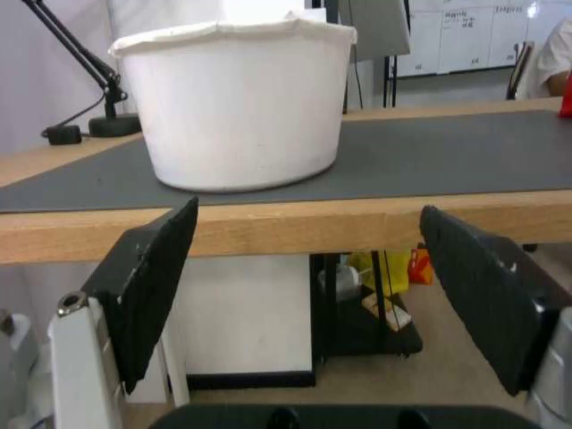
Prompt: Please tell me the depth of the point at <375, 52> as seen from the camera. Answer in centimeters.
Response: That's 189.0 cm.

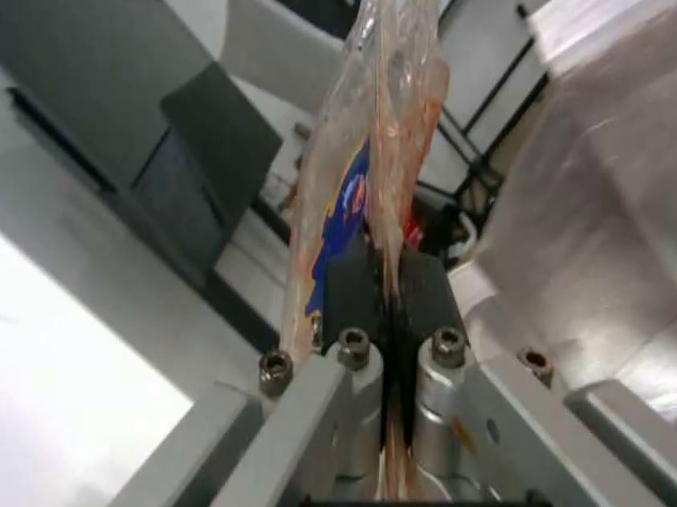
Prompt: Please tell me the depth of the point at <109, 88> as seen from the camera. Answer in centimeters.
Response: That's 77.3 cm.

